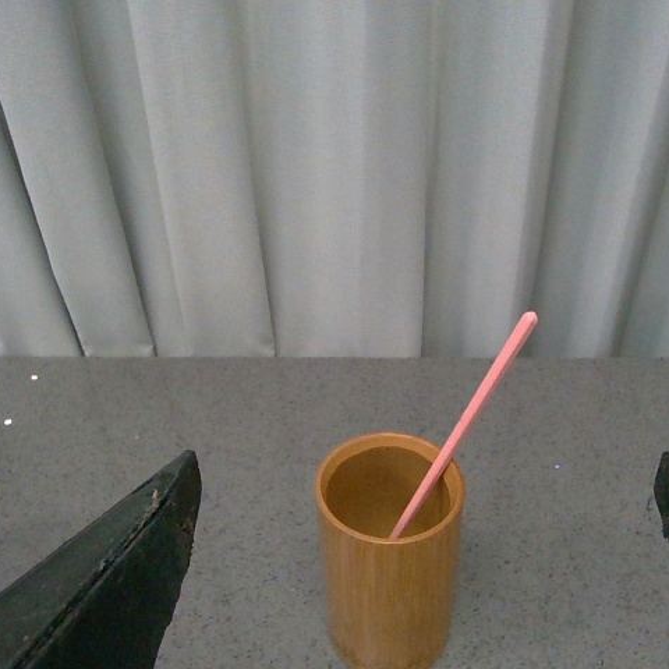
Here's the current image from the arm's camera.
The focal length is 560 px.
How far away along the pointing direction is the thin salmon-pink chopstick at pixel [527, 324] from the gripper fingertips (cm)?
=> Around 17.7 cm
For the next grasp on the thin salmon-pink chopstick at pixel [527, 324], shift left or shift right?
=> Right
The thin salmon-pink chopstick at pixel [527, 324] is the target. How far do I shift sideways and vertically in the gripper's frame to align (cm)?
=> 7.2 cm to the right, 6.6 cm down
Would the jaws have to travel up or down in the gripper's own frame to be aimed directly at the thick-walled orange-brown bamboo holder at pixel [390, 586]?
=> Down
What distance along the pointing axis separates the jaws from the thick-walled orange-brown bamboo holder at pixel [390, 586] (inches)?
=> Around 4.2 in
